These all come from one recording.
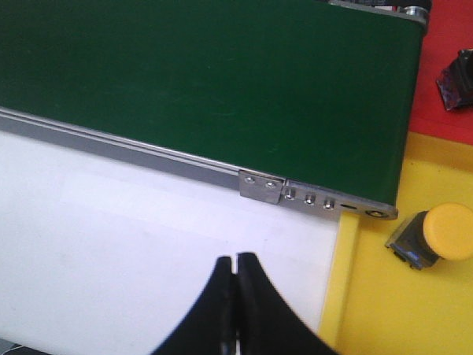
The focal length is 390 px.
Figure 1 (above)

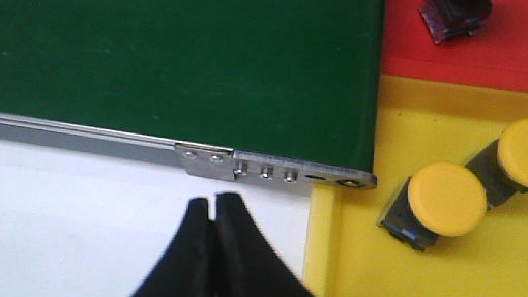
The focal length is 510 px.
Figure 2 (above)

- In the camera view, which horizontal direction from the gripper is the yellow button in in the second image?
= right
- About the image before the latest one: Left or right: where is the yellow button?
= right
